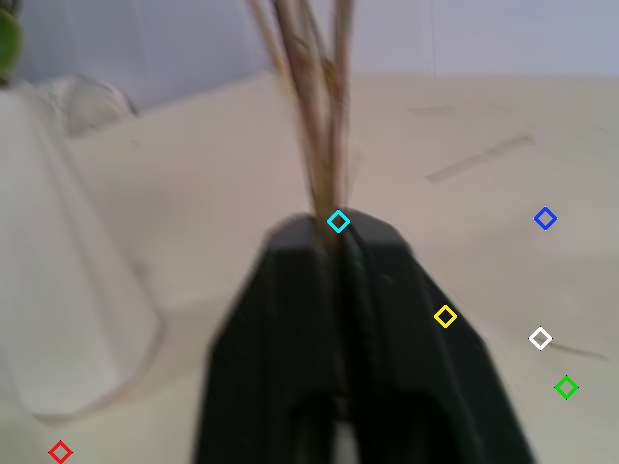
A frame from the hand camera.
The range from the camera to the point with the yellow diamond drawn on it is 7 centimeters.
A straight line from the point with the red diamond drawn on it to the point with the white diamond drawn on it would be 21 centimeters long.
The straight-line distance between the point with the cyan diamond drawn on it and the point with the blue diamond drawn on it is 29 centimeters.
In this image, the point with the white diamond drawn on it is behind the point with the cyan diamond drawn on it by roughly 15 centimeters.
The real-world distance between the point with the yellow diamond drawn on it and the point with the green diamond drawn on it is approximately 18 centimeters.
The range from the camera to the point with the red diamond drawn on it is 22 centimeters.
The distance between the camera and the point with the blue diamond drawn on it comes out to 34 centimeters.
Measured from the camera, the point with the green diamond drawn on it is 22 centimeters away.
